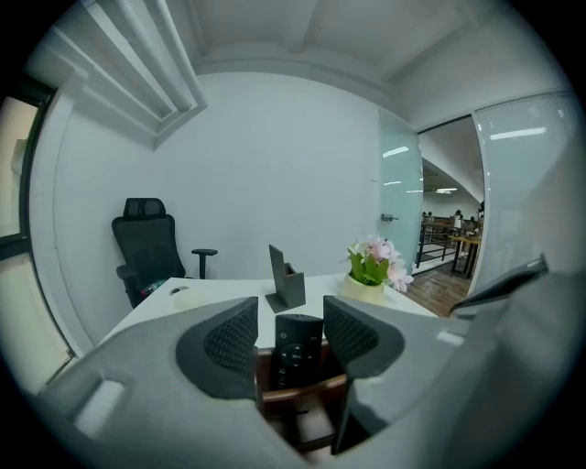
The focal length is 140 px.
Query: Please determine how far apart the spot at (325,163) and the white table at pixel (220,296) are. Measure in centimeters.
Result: 130.4 centimeters
